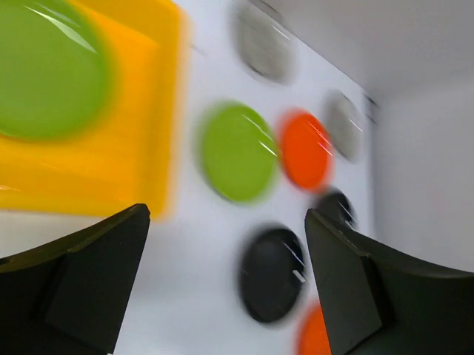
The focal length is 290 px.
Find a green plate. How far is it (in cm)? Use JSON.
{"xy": [239, 151], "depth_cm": 43.1}
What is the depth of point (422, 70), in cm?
62.5
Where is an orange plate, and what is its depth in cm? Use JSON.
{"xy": [306, 148], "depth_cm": 54.2}
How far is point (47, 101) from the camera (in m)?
0.270
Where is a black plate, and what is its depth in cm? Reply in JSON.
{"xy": [272, 269], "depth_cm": 45.1}
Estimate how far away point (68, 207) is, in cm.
26.2
